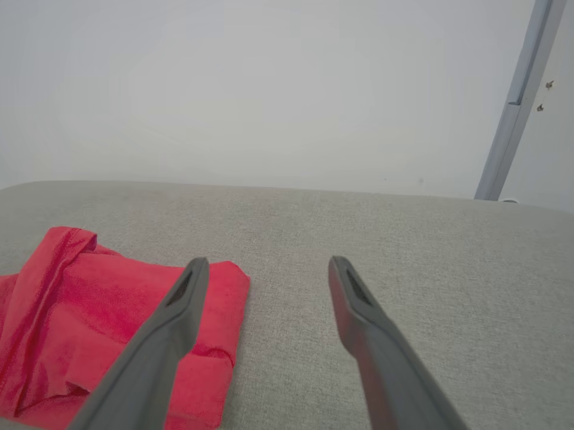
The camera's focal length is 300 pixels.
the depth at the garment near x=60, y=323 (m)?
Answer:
0.193
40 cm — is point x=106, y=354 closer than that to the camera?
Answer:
yes
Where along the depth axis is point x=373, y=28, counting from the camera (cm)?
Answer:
47.2
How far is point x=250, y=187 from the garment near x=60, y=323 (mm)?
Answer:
306
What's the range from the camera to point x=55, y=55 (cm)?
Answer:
56.7
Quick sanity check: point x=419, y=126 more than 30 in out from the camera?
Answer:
no
